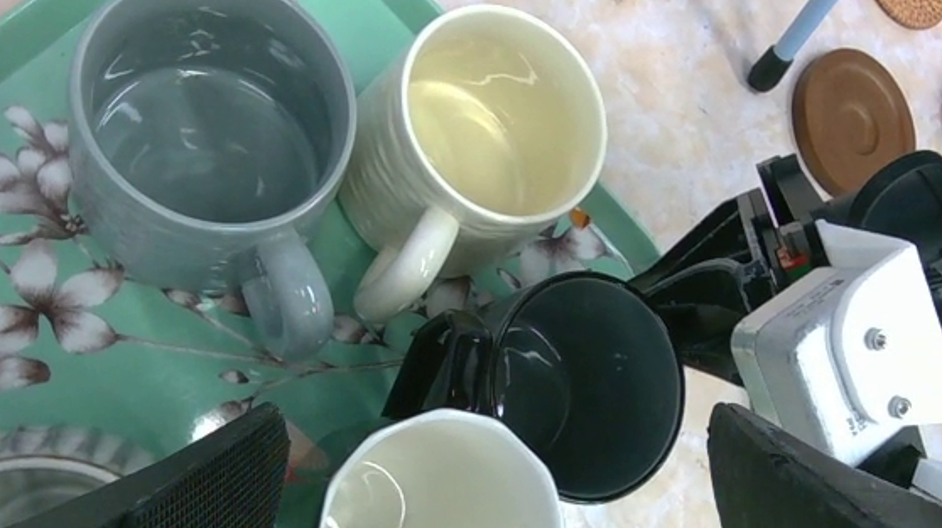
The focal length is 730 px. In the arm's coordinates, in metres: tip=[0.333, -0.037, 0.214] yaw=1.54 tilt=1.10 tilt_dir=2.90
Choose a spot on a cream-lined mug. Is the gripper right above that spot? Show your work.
Cream-lined mug: pixel (481, 135)
Spot straight below the gripper: (327, 446)
Error right in the image ≈ 0.066 m
Error up in the image ≈ 0.154 m
Image right, in the arm's axes = (cos(yaw), sin(yaw)) = (cos(1.54), sin(1.54)) = (0.031, 1.000)
Image up, in the arm's axes = (-sin(yaw), cos(yaw)) = (-1.000, 0.031)
Move = error right × image right + error up × image up = 0.066 × (0.031, 1.000) + 0.154 × (-1.000, 0.031) = (-0.152, 0.071) m
Target = tip + move = (0.333, -0.037) + (-0.152, 0.071) = (0.181, 0.034) m
Length of the move = √((-0.152)² + 0.071²) = 0.168 m
Lined up (within 0.02 m)? 0.168 ≥ 0.02, so no
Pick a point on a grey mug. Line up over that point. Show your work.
Grey mug: pixel (208, 91)
Spot straight below the gripper: (327, 446)
Error right in the image ≈ -0.062 m
Error up in the image ≈ 0.149 m
Image right, in the arm's axes = (cos(yaw), sin(yaw)) = (cos(1.54), sin(1.54)) = (0.031, 1.000)
Image up, in the arm's axes = (-sin(yaw), cos(yaw)) = (-1.000, 0.031)
Move = error right × image right + error up × image up = -0.062 × (0.031, 1.000) + 0.149 × (-1.000, 0.031) = (-0.151, -0.057) m
Target = tip + move = (0.333, -0.037) + (-0.151, -0.057) = (0.182, -0.094) m
Length of the move = √((-0.151)² + (-0.057)²) = 0.161 m
Lined up before moving (within 0.02 m)? 0.161 ≥ 0.02, so no
